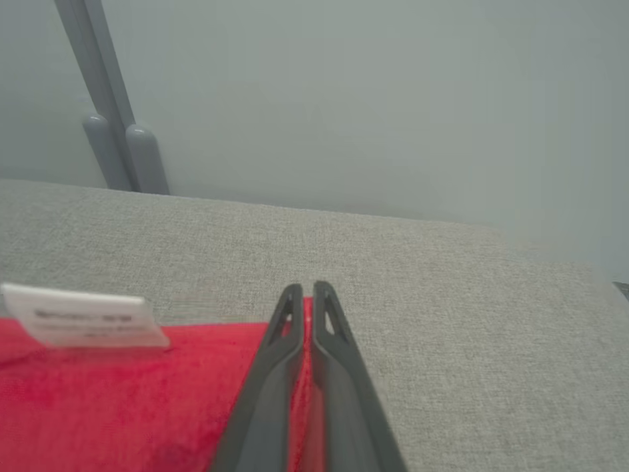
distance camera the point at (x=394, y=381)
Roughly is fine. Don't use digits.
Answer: one hundred forty-nine millimetres
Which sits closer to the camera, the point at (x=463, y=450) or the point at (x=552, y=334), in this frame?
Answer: the point at (x=463, y=450)
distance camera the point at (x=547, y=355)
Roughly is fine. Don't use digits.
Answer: one hundred seventy-five millimetres
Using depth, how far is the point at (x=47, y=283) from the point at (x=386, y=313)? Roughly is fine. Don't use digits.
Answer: one hundred seventy-four millimetres
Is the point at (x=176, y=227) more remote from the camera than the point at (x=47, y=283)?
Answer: yep
